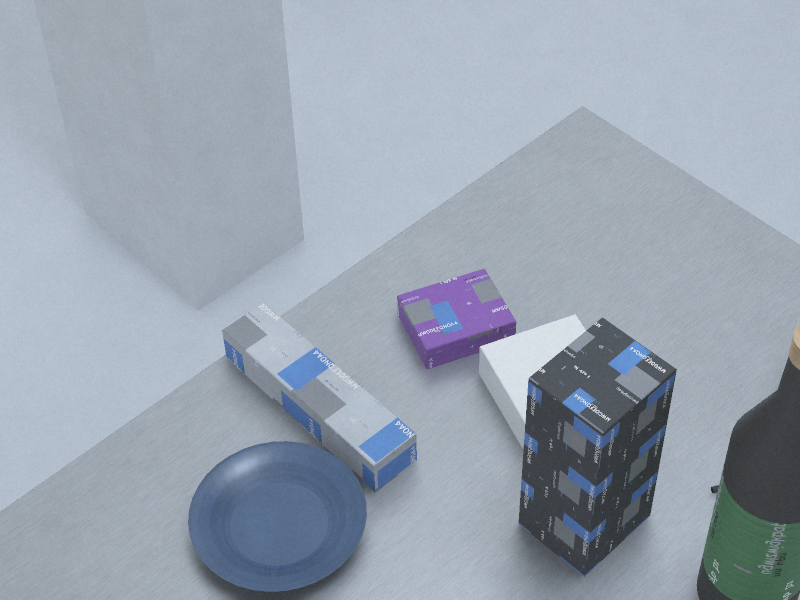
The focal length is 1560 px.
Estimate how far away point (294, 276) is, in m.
2.683
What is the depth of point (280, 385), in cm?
129.9
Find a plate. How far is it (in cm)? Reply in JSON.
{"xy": [277, 516], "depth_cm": 124.9}
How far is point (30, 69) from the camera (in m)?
3.060
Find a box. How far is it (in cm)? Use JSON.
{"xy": [455, 317], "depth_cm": 135.3}
